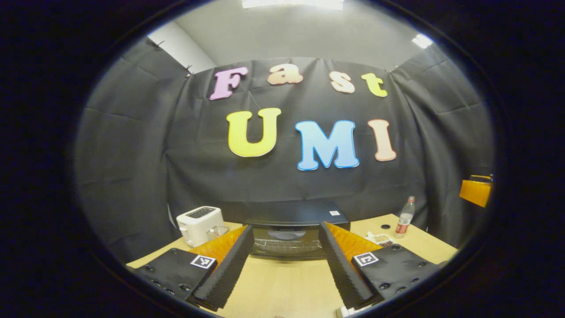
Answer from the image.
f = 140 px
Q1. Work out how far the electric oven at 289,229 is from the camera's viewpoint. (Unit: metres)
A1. 0.401

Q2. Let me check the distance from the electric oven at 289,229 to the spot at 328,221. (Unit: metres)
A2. 0.131

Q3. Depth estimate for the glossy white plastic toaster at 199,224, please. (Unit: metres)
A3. 0.451

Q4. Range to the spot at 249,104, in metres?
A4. 0.866

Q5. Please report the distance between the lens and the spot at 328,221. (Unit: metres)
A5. 0.403

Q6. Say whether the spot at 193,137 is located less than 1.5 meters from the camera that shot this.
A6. yes

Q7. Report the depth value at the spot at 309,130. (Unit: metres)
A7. 0.812

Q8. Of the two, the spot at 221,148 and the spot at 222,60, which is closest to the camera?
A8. spot at 221,148

